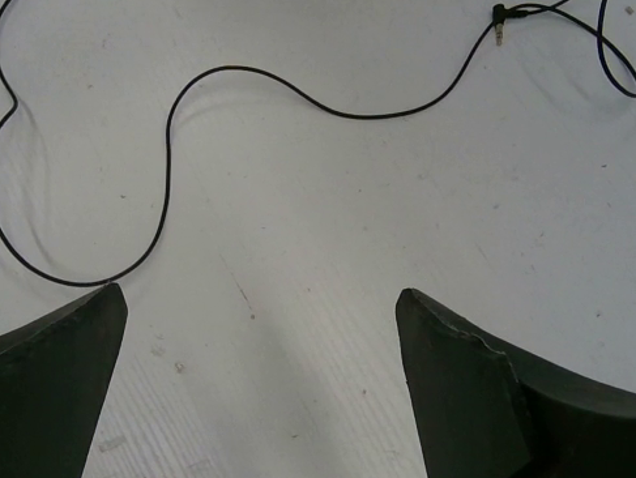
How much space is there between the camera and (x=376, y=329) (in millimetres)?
284

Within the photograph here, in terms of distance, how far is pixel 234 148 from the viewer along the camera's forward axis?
0.313 m

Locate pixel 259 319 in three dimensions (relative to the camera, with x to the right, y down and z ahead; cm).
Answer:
(-3.3, 4.4, 28.1)

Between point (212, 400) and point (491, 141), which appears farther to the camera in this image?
point (491, 141)

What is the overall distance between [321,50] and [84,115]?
15.9cm

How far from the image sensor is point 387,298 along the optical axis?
0.290 m

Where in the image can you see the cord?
(170, 145)

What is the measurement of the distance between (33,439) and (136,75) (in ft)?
0.924

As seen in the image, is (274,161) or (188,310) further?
(274,161)

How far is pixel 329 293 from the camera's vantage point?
0.947ft

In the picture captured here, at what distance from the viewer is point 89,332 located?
12.1cm

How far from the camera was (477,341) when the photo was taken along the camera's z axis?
0.106m

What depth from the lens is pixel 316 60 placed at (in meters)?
0.336

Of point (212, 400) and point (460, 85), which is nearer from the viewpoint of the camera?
point (212, 400)

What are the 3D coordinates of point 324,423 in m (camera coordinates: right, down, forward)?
(0.003, 0.096, 0.267)

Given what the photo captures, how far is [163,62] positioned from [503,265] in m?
0.247

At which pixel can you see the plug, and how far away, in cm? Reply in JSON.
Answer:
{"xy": [499, 17], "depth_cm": 35.1}

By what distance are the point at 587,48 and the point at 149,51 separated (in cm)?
29.0

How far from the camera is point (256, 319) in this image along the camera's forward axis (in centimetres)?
28.1
